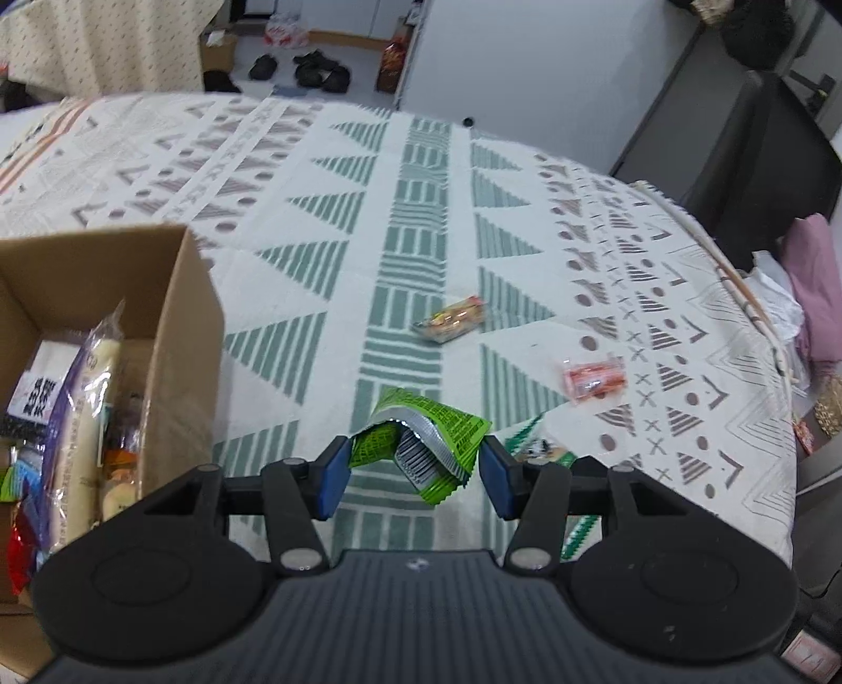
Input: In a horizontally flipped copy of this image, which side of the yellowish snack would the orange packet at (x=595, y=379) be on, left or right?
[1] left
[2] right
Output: 1
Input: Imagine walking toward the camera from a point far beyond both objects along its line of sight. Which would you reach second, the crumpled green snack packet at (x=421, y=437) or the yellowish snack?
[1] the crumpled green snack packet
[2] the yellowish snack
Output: 1
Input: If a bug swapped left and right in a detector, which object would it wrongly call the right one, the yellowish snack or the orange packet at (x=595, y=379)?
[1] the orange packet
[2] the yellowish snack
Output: 2
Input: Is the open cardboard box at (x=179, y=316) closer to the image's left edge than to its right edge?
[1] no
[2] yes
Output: 2
